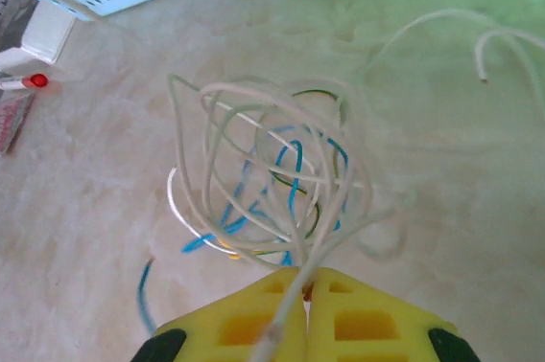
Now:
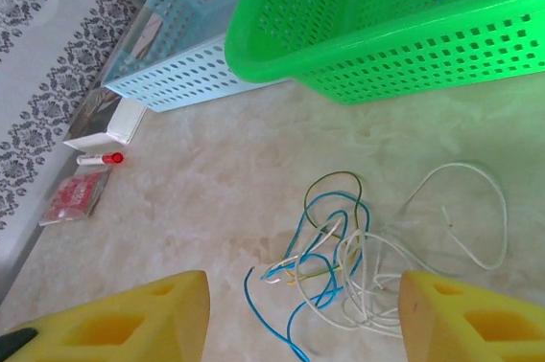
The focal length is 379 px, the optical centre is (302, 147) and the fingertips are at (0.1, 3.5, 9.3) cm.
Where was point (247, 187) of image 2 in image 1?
[181, 118]
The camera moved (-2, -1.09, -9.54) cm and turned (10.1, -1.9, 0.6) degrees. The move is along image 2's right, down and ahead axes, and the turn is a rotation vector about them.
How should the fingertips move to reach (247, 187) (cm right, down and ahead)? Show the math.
In image 1: (181, 118)
Lens distortion: small
Without the rotation = (181, 118) rotated by (-10.1, 1.9, -0.6) degrees = (195, 186)
Disparity in x = 195 - 247 = -52 px
Pixels from centre = 195 - 302 = -107 px
Depth = (focal length * move right - pixels from centre * move ahead) / disparity = (379 * (-2) - (-107) * (-9.54)) / (-52) = (-758 - 1020.78) / (-52) = -1778.78 / (-52) = 34.2 cm
Right of the camera = (x - centre x) * depth / focal length = (247 - 302) * 34.2 / 379 = -5.0 cm
Down from the camera = (y - centre y) * depth / focal length = (187 - 147) * 34.2 / 379 = 3.6 cm
From the fingertips = (right, down, depth) - fingertips = (-5.0, 3.6, 34.2) - (0.1, 3.5, 9.3) = (-5.1, 0.1, 24.9) cm
Between the fingers? no
